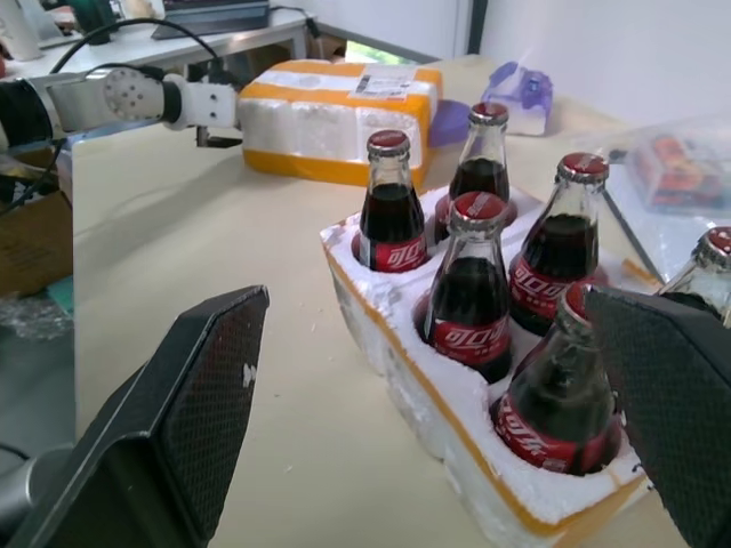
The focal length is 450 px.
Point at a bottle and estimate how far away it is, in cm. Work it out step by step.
Pixel: (560, 254)
Edges: (524, 327), (603, 161)
Size in pixels = √((603 − 524)² + (327 − 161)²) = 184 px
Physical size ≈ 10.3 cm
Distance from the camera = focal length × physical size / size in pixels = 450 × 10.3 / 184 = 25.2 cm
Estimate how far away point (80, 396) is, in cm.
37.4
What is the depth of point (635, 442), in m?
0.08
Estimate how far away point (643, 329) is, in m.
0.08
